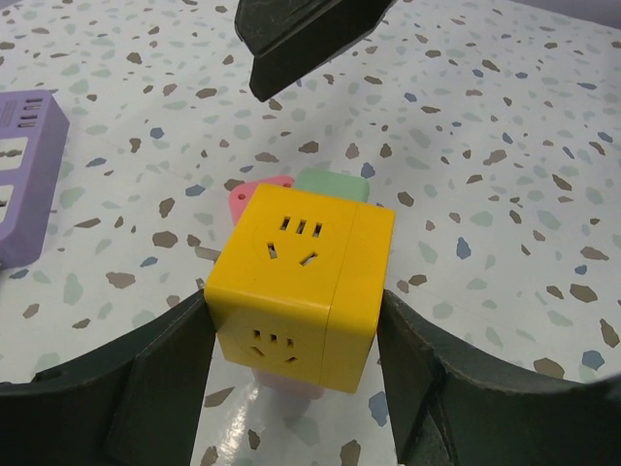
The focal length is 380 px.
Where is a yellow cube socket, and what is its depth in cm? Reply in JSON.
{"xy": [294, 288], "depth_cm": 12.4}
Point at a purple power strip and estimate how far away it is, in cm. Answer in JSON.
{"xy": [33, 121], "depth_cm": 29.6}
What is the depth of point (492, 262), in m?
0.28
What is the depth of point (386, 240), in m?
0.14
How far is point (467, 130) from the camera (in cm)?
36.7
